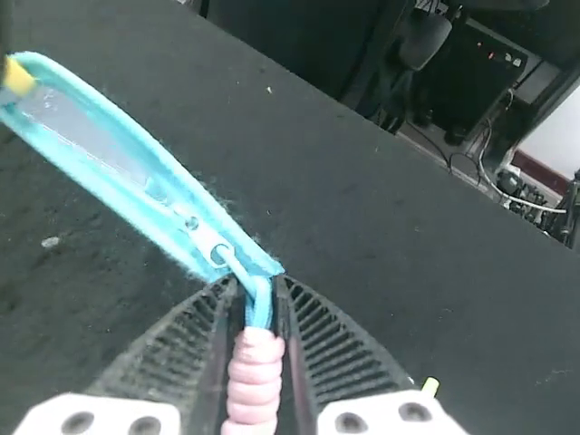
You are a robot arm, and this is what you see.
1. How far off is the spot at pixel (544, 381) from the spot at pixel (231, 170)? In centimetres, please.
approximately 32.9 cm
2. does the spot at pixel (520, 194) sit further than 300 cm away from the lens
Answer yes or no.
no
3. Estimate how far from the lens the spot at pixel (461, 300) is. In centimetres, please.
approximately 36.8 cm
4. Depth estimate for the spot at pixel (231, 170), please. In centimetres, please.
approximately 39.0 cm
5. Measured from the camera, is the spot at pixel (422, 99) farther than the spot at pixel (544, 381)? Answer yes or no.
yes
